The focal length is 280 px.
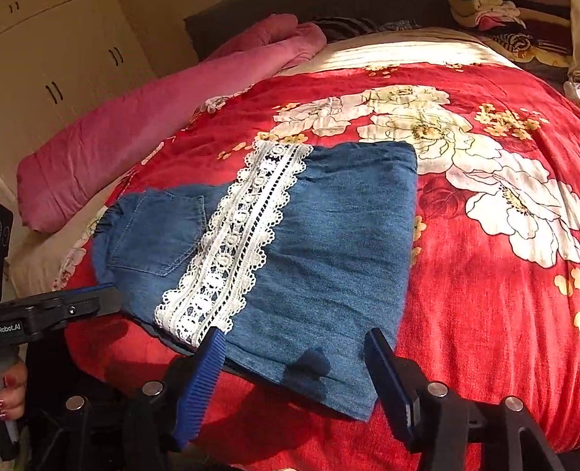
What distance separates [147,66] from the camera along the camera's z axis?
7.617 ft

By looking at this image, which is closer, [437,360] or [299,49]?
[437,360]

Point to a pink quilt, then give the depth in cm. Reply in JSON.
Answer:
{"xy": [150, 112], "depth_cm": 66.2}

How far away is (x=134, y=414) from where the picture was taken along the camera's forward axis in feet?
0.192

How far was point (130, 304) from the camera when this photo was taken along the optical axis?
0.222m

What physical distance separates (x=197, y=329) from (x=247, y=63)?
0.907 metres

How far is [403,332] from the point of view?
15.2 centimetres

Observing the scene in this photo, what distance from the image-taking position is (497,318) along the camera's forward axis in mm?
132

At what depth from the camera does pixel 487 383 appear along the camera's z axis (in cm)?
11.4

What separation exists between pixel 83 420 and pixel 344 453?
145mm

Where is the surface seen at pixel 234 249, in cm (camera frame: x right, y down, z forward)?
(-4.4, 1.0, 21.8)

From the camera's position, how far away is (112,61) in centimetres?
191.4

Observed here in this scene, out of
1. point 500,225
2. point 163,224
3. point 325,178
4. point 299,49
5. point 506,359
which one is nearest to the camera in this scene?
point 506,359

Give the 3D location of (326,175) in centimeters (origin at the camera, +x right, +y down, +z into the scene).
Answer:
(3.1, -5.2, 23.9)

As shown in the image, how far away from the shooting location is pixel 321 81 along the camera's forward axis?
1.882ft

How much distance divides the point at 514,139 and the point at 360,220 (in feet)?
0.800

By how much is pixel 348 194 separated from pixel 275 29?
4.841ft

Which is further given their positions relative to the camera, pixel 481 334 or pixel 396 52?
pixel 396 52
